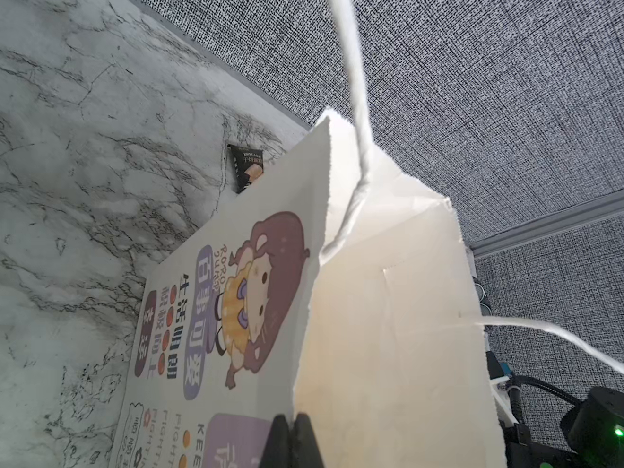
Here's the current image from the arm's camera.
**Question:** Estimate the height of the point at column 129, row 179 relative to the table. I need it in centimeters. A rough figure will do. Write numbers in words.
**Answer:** zero centimetres

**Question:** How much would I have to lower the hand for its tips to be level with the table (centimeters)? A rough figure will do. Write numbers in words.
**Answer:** twenty-six centimetres

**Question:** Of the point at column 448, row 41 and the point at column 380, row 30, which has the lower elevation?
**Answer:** the point at column 380, row 30

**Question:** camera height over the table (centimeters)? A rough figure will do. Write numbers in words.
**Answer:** thirty-four centimetres

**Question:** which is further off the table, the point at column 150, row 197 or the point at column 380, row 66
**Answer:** the point at column 380, row 66

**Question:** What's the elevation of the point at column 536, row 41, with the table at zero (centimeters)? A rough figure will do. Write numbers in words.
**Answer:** thirty-one centimetres

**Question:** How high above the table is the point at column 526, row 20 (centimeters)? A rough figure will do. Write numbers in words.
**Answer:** thirty-one centimetres

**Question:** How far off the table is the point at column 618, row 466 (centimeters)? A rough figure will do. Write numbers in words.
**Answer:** twenty-five centimetres

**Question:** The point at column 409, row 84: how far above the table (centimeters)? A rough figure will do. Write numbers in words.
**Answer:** fifteen centimetres

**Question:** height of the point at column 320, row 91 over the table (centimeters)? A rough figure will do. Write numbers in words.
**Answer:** five centimetres

